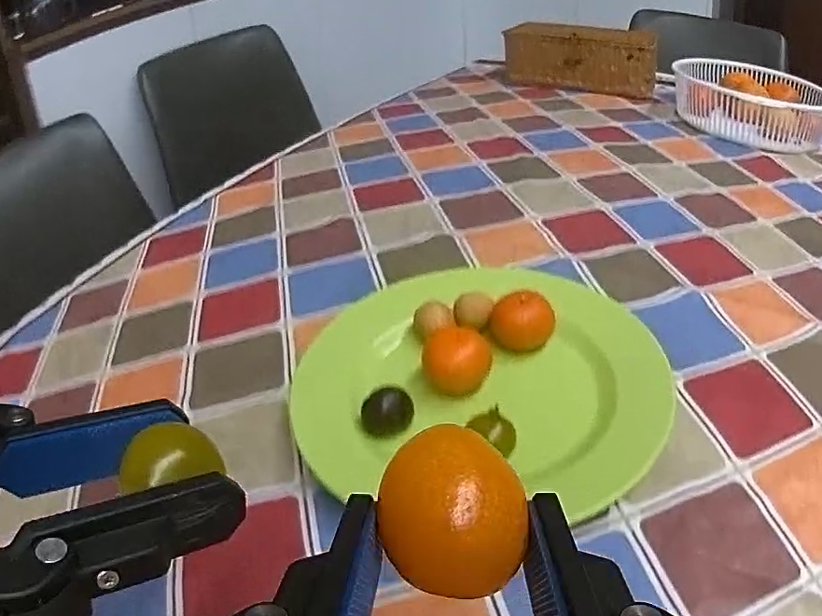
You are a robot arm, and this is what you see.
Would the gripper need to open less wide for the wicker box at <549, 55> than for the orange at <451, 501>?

no

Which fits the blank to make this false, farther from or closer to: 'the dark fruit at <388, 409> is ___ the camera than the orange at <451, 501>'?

closer to

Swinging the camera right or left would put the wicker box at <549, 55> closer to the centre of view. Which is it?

right

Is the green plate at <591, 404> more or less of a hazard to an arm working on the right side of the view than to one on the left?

more

